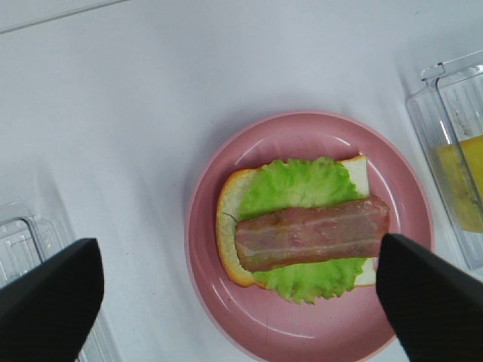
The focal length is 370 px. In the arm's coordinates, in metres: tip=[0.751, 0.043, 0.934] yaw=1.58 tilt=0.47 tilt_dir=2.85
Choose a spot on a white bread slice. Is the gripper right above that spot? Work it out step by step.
White bread slice: pixel (238, 181)
Where the gripper would land: (201, 221)
Offset right in the picture ~ 0.028 m
Offset up in the picture ~ 0.033 m
Picture right, in the arm's axes = (cos(yaw), sin(yaw)) = (cos(1.58), sin(1.58)) = (-0.009, 1.000)
Picture up, in the arm's axes = (-sin(yaw), cos(yaw)) = (-1.000, -0.009)
Move = offset right * picture right + offset up * picture up = 0.028 * (-0.009, 1.000) + 0.033 * (-1.000, -0.009) = (-0.033, 0.028) m
New position = tip + move = (0.751, 0.043) + (-0.033, 0.028) = (0.718, 0.071) m
Distance to move = sqrt((-0.033)**2 + 0.028**2) = 0.043 m
Lined up (within 0.02 m)? 0.043 >= 0.02, so no
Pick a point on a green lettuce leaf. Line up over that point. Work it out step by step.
Green lettuce leaf: pixel (297, 182)
Where the gripper would land: (201, 221)
Offset right in the picture ~ 0.077 m
Offset up in the picture ~ 0.033 m
Picture right, in the arm's axes = (cos(yaw), sin(yaw)) = (cos(1.58), sin(1.58)) = (-0.009, 1.000)
Picture up, in the arm's axes = (-sin(yaw), cos(yaw)) = (-1.000, -0.009)
Move = offset right * picture right + offset up * picture up = 0.077 * (-0.009, 1.000) + 0.033 * (-1.000, -0.009) = (-0.034, 0.077) m
New position = tip + move = (0.751, 0.043) + (-0.034, 0.077) = (0.717, 0.120) m
Distance to move = sqrt((-0.034)**2 + 0.077**2) = 0.084 m
Lined up before the move (within 0.02 m)? 0.084 >= 0.02, so no
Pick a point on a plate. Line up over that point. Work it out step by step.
Plate: pixel (344, 328)
Where the gripper would land: (201, 221)
Offset right in the picture ~ 0.122 m
Offset up in the picture ~ -0.088 m
Picture right, in the arm's axes = (cos(yaw), sin(yaw)) = (cos(1.58), sin(1.58)) = (-0.009, 1.000)
Picture up, in the arm's axes = (-sin(yaw), cos(yaw)) = (-1.000, -0.009)
Move = offset right * picture right + offset up * picture up = 0.122 * (-0.009, 1.000) + (-0.088) * (-1.000, -0.009) = (0.087, 0.123) m
New position = tip + move = (0.751, 0.043) + (0.087, 0.123) = (0.838, 0.166) m
Distance to move = sqrt(0.087**2 + 0.123**2) = 0.151 m
Lined up before the move (within 0.02 m)? 0.151 >= 0.02, so no
